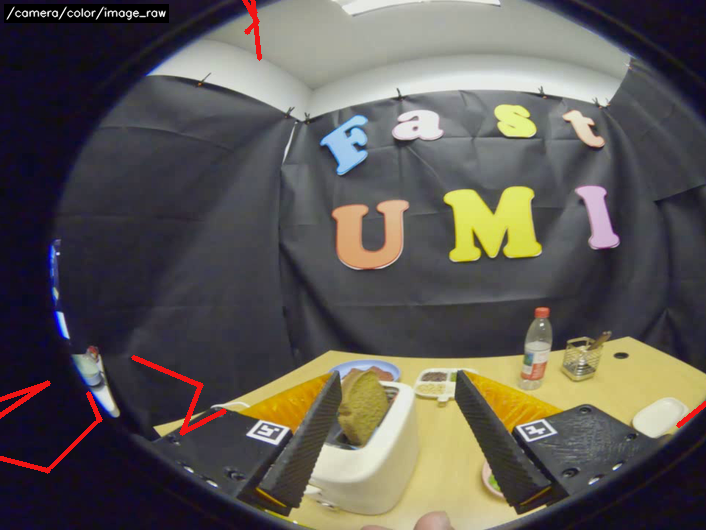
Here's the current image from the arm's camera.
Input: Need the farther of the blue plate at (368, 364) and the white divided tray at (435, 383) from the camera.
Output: blue plate
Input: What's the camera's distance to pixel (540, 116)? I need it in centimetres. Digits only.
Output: 63.1
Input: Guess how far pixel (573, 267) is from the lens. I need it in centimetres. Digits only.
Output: 59.7
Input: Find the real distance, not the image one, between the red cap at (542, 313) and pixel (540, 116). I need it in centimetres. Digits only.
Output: 109.9
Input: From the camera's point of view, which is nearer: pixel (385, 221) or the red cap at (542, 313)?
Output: red cap at (542, 313)
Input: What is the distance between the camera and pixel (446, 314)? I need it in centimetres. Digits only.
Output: 79.4
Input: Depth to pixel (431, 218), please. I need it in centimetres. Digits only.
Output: 85.2
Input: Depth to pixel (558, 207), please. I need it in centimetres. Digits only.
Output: 63.4
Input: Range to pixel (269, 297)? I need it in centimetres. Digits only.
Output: 95.5
